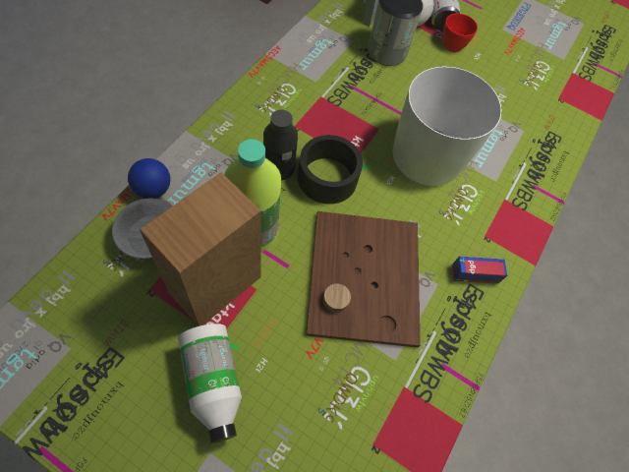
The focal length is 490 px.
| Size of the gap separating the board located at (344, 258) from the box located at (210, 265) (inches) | 2.7 |
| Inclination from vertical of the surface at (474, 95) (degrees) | 2 |
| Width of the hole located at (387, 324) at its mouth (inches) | 1.0 |
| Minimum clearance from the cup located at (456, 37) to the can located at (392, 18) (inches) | 2.7 |
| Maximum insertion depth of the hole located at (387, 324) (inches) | 0.2 |
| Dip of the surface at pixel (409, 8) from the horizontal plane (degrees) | 1 |
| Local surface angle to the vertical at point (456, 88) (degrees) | 3 |
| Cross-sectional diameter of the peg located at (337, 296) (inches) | 1.4 |
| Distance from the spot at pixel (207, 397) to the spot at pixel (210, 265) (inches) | 6.0 |
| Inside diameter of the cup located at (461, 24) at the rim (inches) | 2.2 |
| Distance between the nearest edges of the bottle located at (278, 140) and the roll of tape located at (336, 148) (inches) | 0.3 |
